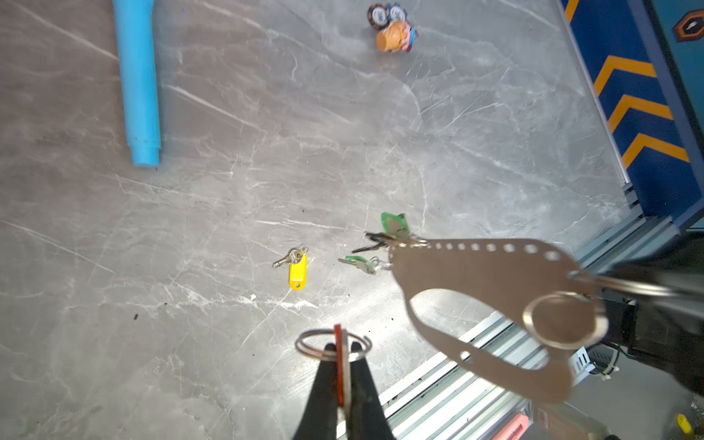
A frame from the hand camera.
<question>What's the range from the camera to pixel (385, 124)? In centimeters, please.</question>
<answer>38.2 centimeters</answer>
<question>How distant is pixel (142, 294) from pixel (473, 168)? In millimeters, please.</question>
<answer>499 millimeters</answer>
